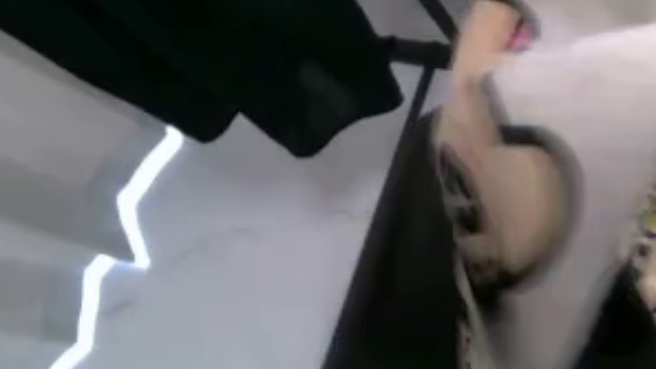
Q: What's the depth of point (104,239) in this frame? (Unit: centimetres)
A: About 130.5 centimetres
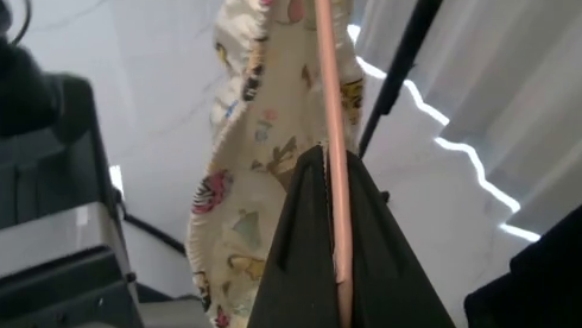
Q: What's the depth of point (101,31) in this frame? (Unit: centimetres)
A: About 152.6 centimetres
